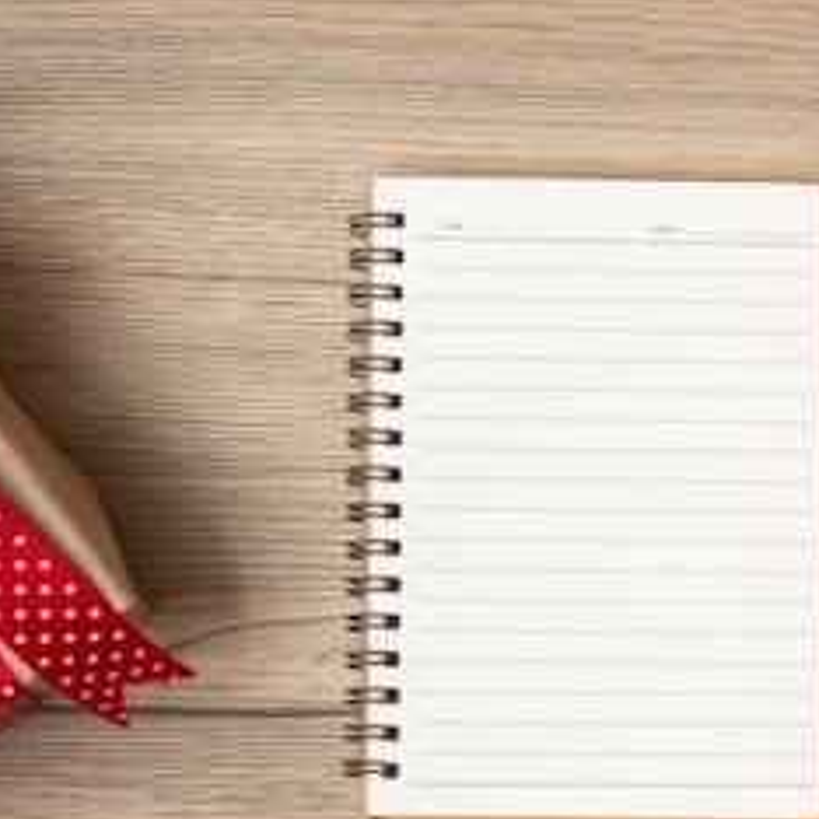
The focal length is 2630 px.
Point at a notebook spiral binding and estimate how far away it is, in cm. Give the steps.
Pixel: (369, 488)
Endpoints: (369, 215), (369, 775)
Size in pixels = 775 - 215 = 560 px
Real size ≈ 12.7 cm
Distance = focal length · real size / size in pixels = 2630 · 12.7 / 560 = 59.6 cm
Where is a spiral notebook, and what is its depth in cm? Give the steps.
Pixel: (593, 502)
Endpoints: (579, 180), (600, 817)
Size in pixels = √((600 - 579)² + (817 - 180)²) = 637 px
Real size ≈ 14.4 cm
Distance = focal length · real size / size in pixels = 2630 · 14.4 / 637 = 59.5 cm
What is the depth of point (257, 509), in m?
0.596
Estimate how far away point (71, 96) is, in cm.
59.7
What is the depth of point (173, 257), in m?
0.597
